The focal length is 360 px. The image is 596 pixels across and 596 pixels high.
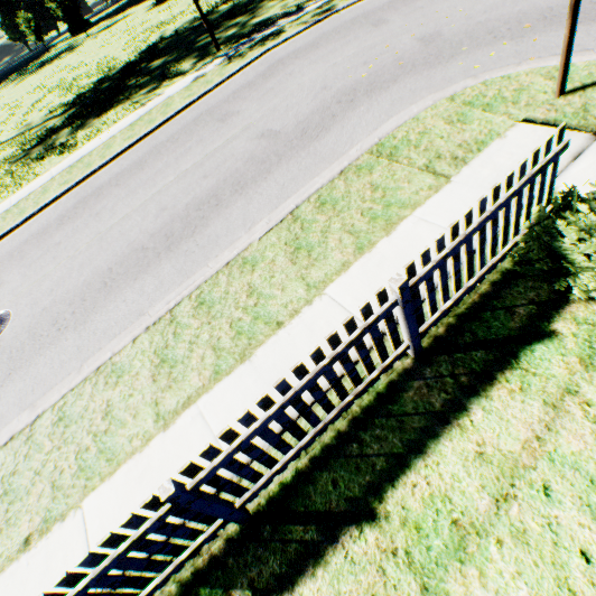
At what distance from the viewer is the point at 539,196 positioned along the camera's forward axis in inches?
157

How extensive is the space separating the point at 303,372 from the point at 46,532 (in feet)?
12.9

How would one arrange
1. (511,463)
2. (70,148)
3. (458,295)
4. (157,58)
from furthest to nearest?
(157,58), (70,148), (458,295), (511,463)

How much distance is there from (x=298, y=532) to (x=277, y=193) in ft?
19.0

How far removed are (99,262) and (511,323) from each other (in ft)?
26.7

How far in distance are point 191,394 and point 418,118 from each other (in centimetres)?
628

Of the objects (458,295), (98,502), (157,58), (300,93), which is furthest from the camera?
(157,58)

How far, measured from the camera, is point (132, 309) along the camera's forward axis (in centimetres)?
659

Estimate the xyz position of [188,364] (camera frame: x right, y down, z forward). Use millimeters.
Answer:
(-1546, 950, 5077)

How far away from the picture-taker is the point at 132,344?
19.0ft

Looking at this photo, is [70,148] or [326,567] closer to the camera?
[326,567]

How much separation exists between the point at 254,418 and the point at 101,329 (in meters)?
4.86

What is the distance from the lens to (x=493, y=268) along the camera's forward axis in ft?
13.5

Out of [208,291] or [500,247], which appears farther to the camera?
[208,291]

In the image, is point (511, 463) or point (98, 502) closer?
point (511, 463)

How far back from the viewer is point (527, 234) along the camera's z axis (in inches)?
156

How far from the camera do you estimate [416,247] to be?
16.0ft

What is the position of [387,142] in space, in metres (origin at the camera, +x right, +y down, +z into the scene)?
(1.65, -2.86, 6.66)

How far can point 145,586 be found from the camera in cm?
326

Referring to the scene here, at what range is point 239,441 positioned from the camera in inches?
116

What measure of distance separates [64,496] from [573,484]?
18.0ft

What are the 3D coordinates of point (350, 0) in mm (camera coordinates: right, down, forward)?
(1898, -10766, 13165)

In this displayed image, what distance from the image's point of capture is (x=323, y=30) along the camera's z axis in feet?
41.0
